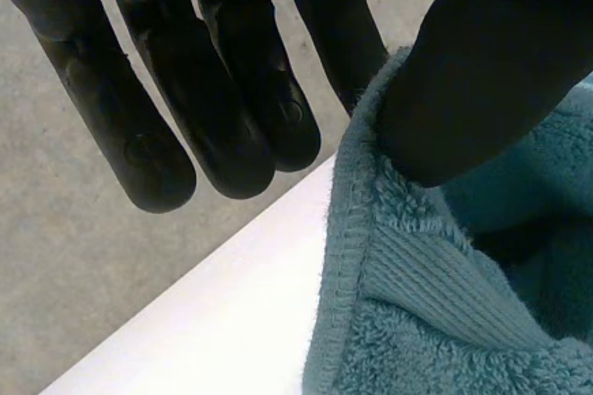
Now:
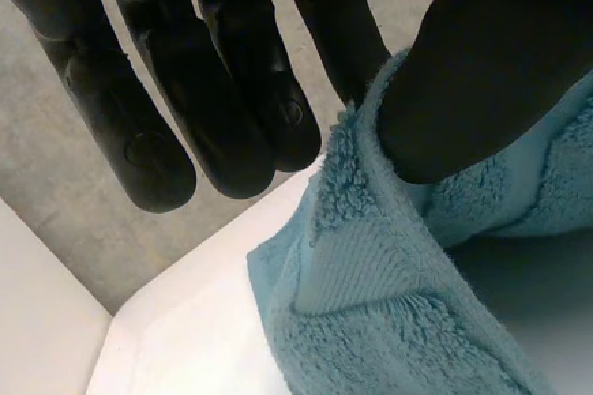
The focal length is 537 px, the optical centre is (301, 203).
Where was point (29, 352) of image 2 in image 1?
out of view
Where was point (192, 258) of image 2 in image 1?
[55, 392]
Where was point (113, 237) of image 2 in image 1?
out of view
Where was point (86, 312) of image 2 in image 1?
out of view
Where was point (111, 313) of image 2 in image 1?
out of view
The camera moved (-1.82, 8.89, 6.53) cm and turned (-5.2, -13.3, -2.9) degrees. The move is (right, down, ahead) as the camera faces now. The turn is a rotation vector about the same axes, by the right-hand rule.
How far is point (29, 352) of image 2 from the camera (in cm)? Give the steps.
In image 1: out of view, so can't triangulate
Depth by eye ≈ 48.0 cm
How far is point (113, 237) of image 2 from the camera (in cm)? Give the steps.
In image 1: out of view, so can't triangulate
Depth by eye ≈ 66.2 cm
